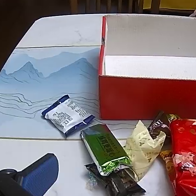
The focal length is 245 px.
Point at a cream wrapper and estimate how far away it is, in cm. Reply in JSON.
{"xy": [144, 149], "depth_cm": 35.5}
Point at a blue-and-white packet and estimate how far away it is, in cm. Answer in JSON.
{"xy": [68, 116], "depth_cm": 42.3}
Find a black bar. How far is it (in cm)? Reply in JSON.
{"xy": [123, 182], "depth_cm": 33.6}
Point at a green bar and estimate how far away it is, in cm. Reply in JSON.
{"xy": [105, 149], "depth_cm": 35.4}
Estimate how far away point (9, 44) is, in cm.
186.3
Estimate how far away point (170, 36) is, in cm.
56.2
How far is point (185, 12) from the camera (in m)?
2.20
